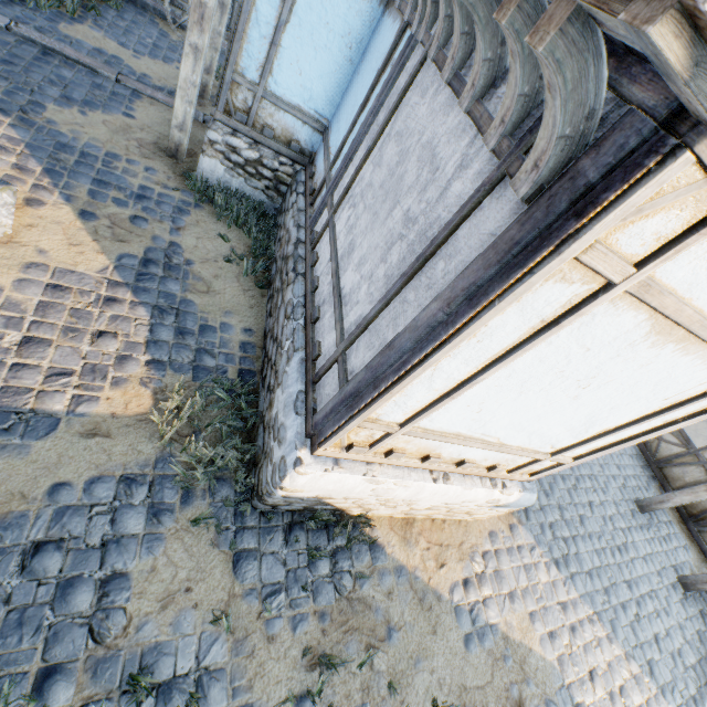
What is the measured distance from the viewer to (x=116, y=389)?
349cm

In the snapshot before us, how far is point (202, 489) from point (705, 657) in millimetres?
8645

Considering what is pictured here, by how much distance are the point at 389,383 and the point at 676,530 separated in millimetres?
9591

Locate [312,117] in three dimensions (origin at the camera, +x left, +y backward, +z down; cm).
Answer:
(63, -541, -361)

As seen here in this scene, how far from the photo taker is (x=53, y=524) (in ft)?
8.98

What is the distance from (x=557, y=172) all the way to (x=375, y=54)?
4.03 m

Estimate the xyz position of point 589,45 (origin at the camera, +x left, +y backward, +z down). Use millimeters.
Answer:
(-799, -1198, -1043)

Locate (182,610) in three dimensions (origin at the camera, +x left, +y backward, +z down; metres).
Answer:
(1.38, -2.85, 2.07)

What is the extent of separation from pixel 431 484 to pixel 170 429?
2695 mm

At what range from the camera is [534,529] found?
5480 mm

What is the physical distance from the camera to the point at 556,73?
49.4 inches

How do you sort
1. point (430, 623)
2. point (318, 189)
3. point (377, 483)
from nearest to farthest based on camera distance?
point (377, 483) < point (430, 623) < point (318, 189)

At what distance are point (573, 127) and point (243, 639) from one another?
4.05 m

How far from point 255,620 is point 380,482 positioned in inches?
62.1

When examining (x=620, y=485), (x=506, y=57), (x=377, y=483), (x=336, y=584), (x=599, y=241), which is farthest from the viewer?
(x=620, y=485)

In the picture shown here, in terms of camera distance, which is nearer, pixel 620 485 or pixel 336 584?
pixel 336 584

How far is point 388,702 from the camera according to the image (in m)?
3.24

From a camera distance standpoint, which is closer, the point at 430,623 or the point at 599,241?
the point at 599,241

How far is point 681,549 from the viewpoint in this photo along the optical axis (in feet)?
24.5

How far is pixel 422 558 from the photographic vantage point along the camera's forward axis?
13.8 feet

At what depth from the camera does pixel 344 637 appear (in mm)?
3334

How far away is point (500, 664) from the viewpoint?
3996mm
